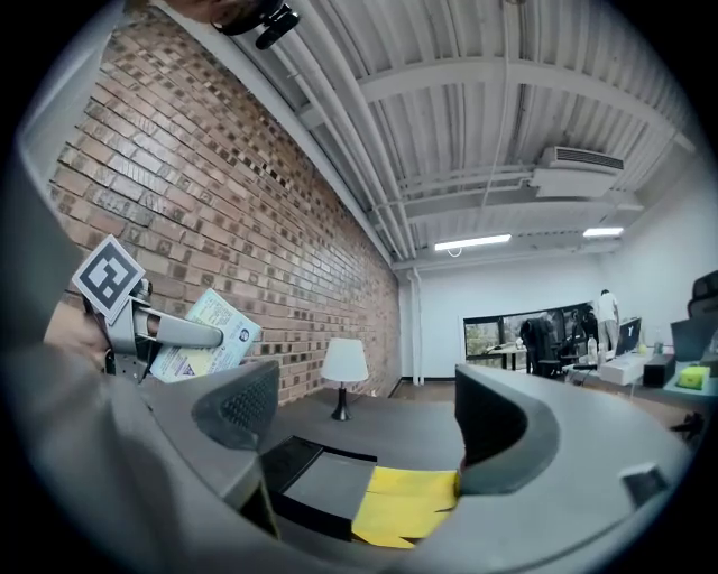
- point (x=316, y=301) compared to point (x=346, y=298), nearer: point (x=316, y=301)
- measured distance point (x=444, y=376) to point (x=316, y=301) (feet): 11.5
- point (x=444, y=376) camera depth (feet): 10.4
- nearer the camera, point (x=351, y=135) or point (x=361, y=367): point (x=361, y=367)
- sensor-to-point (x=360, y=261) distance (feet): 6.2
